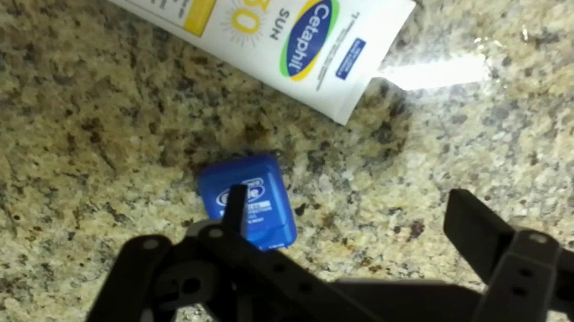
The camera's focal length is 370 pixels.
> Could you estimate how much farther the point at (162, 208) is from the camera than the point at (0, 44)? Report lengths in cm.
3.9 centimeters.
> Work out how far the small blue case near (276, 210) is from the camera's viewpoint. Report lengths in cm.
18.1 centimeters.
> What's the range from the camera to the point at (476, 42)? Report lengths in cm.
16.7 centimeters.
> What's the distance to the point at (567, 44) from the camera position? Report lengths in cm.
16.9 centimeters.
> When you look at this picture and think about how far things are from the camera, which would you say is nearer, the point at (397, 303) or the point at (141, 194)?
The point at (397, 303).
> Tell me how far into the scene the speckled granite counter near (87, 185) sits, measured from the camera. Report lengths in cm.
18.8 centimeters.
> Measure the speckled granite counter near (87, 185) to the small blue case near (276, 210), straight line. Report lengths in cm.
9.9 centimeters.
